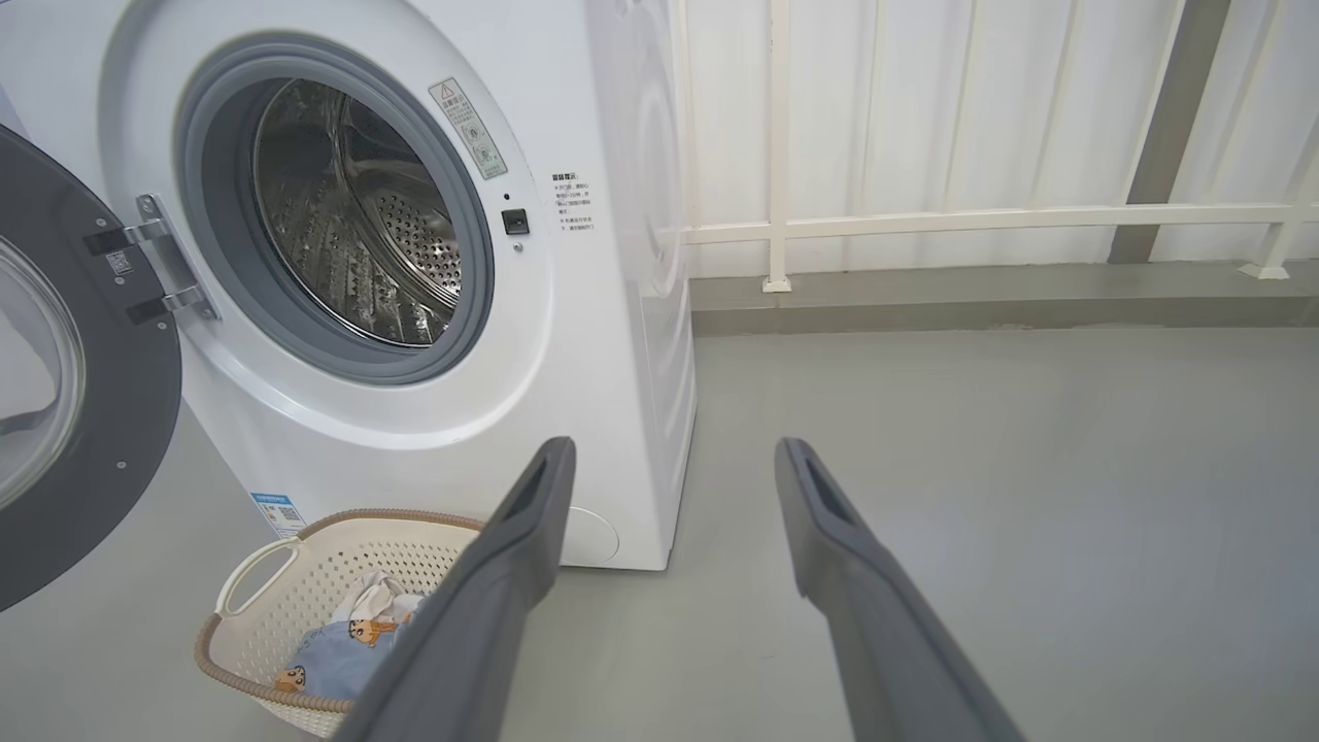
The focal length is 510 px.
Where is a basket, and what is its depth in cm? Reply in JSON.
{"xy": [405, 542], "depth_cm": 62.5}
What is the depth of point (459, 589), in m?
0.07
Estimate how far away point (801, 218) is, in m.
1.23
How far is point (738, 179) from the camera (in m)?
1.20
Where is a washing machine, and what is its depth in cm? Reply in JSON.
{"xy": [341, 209], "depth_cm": 74.5}
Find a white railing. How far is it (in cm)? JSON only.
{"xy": [795, 228], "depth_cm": 119.0}
